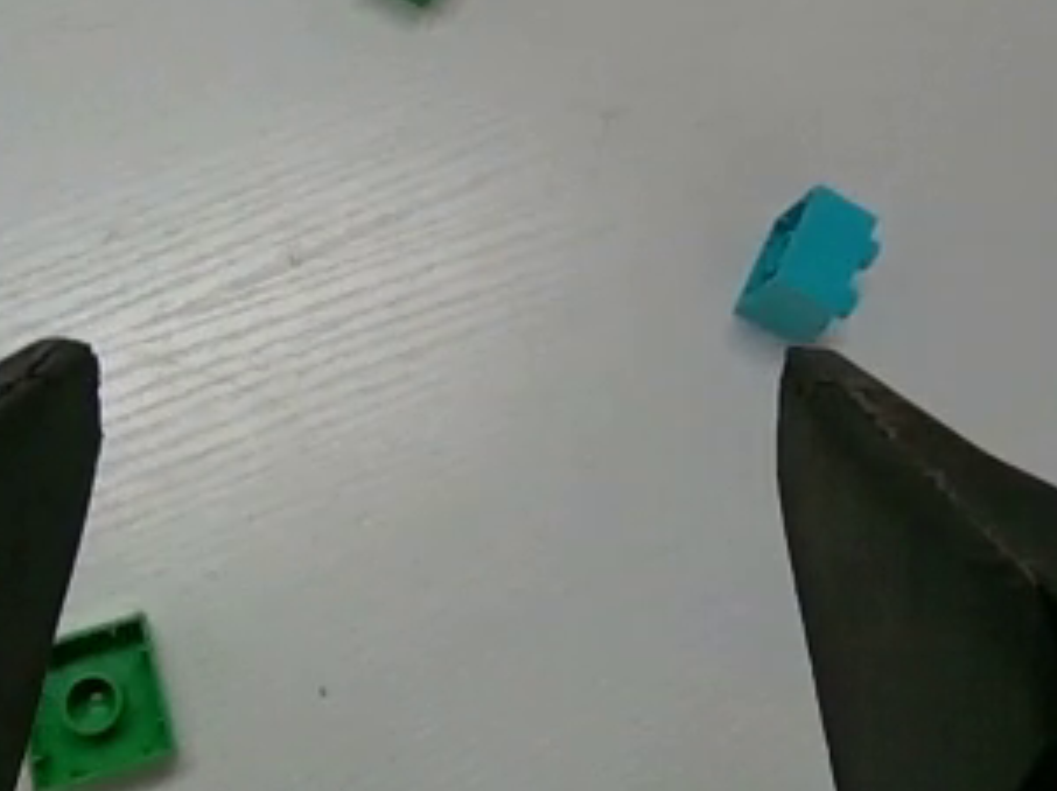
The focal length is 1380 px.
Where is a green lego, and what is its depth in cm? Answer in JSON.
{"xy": [106, 726], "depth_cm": 30.6}
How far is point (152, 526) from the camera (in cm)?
34.0
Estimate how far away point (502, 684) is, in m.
0.343
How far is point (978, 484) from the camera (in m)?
0.101
